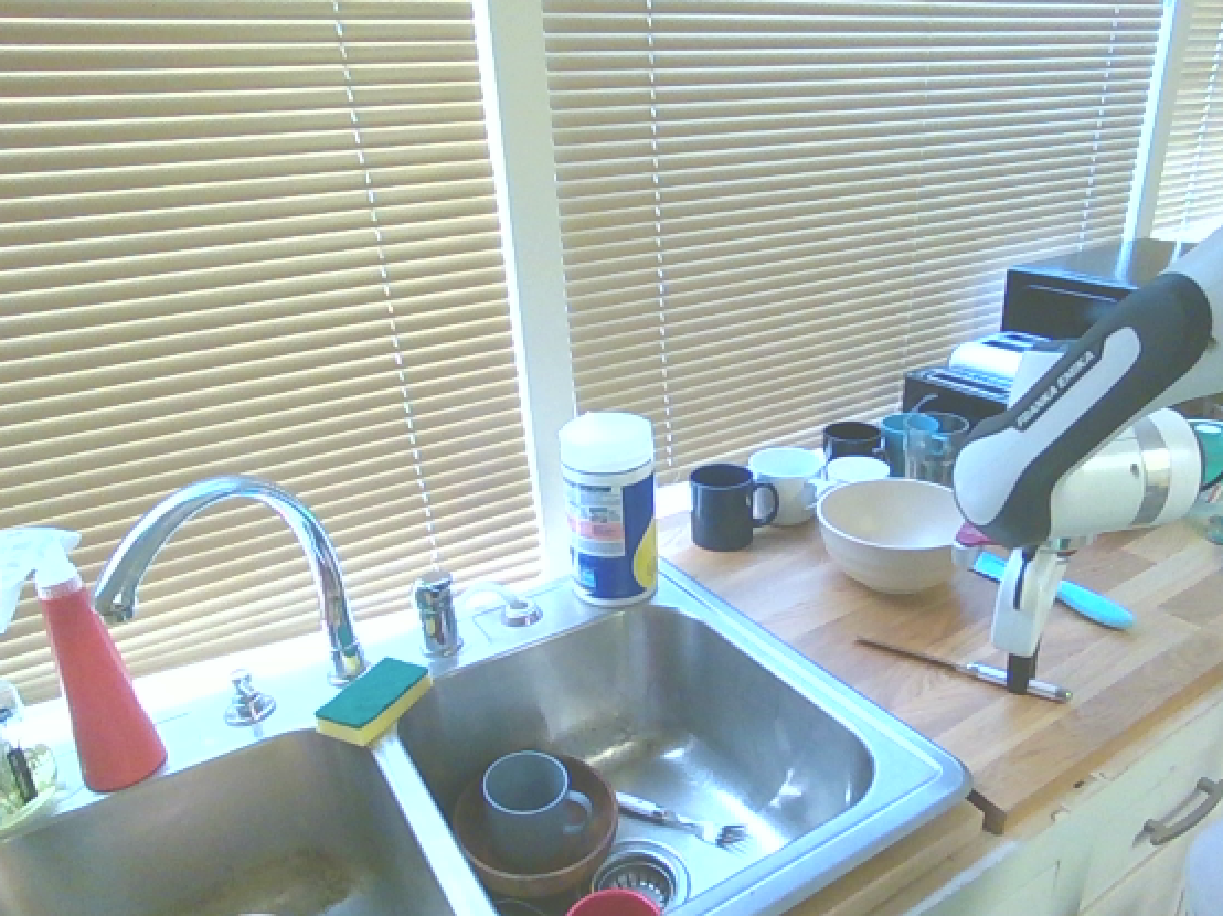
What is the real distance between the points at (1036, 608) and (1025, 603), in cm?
0.9
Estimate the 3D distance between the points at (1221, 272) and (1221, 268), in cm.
0.3
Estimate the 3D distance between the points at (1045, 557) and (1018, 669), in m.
0.137
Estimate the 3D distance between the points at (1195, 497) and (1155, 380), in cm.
18.7
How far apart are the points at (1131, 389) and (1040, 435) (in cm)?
7.8
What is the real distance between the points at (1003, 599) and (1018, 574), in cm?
3.1
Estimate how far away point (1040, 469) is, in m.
0.594
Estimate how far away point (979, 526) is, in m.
0.657
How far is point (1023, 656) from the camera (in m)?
0.816
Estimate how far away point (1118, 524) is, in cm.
64.6
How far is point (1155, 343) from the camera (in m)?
0.497
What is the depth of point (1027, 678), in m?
0.828
